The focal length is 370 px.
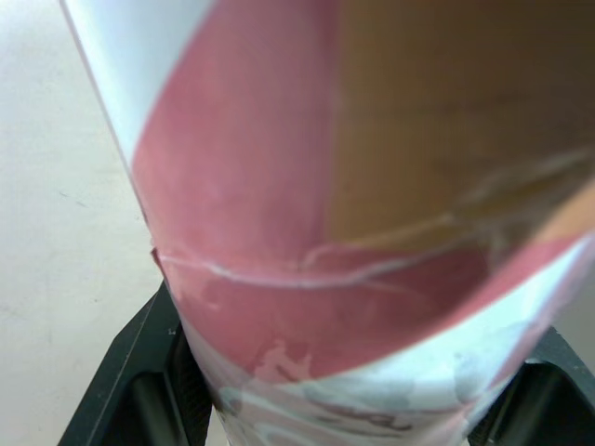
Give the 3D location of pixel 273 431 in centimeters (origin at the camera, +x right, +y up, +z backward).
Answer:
(-0.5, -3.9, -6.8)

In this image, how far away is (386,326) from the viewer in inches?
3.15

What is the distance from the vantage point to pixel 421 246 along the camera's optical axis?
0.339 ft

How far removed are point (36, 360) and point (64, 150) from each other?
71mm

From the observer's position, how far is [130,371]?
62 millimetres

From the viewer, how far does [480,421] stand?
6.8cm

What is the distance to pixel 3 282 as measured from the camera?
4.56 inches

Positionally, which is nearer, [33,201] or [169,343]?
[169,343]

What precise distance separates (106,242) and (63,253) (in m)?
0.014

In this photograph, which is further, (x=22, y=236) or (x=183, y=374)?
(x=22, y=236)

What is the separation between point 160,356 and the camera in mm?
64

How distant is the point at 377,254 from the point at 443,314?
1.11 inches

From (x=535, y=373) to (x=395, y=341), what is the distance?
0.025m

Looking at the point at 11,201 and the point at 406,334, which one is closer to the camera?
the point at 406,334

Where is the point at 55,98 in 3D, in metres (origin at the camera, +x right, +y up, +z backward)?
(-0.091, 0.047, -0.135)

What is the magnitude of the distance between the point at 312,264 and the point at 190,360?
38mm

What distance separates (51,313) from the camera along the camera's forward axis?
0.371ft

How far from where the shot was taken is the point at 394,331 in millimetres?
78

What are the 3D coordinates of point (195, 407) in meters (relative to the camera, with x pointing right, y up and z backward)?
(-0.019, -0.035, -0.069)

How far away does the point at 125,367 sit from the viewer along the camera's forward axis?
6.2cm
